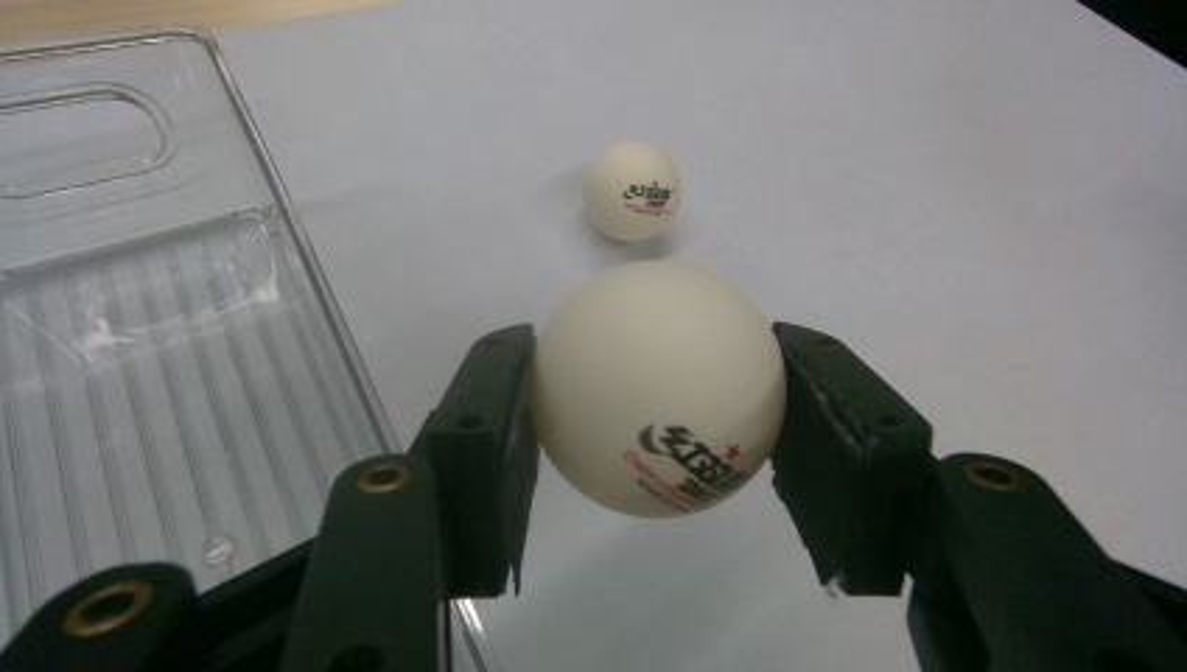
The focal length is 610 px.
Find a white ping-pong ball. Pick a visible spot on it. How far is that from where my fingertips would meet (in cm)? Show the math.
Where the fingertips would meet: pixel (645, 376), depth ≈ 11.4 cm
White ping-pong ball: pixel (659, 387), depth ≈ 6.7 cm
Forward = object depth − fingertip depth = 6.7 − 11.4 = -4.7 cm
Right of the fingertips ≈ -0.2 cm
Down from the fingertips ≈ -0.2 cm
Total distance = √(forward² + right² + down²) = √((-4.7)² + (-0.2)² + (-0.2)²) = 4.7 cm
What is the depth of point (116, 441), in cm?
18.1
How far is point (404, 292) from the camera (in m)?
0.226
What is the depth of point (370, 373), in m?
0.207
